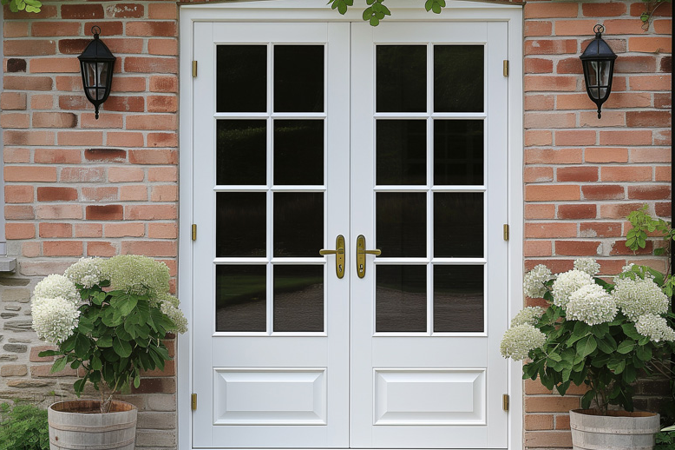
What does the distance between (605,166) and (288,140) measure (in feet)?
5.67

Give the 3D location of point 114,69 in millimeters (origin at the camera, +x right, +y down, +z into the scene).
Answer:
(-1214, -849, 4124)

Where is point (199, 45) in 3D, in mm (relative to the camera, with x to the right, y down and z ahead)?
(-768, -994, 4196)

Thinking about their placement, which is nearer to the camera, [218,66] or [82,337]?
[82,337]

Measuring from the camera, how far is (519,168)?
4180 millimetres

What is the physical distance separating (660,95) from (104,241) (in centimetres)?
311

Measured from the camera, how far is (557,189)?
4087 millimetres

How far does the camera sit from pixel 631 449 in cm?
358

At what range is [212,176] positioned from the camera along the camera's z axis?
165 inches

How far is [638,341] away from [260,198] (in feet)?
6.79

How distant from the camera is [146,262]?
3.69m

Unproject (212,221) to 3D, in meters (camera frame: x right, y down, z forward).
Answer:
(-0.70, -0.02, 4.19)

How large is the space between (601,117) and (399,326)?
157cm

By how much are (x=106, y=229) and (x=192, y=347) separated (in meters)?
0.80

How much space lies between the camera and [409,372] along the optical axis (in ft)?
13.7

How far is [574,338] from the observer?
3.53 m

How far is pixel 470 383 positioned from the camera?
4.17m

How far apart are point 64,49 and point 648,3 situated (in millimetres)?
3180

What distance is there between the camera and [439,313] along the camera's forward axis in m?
4.18
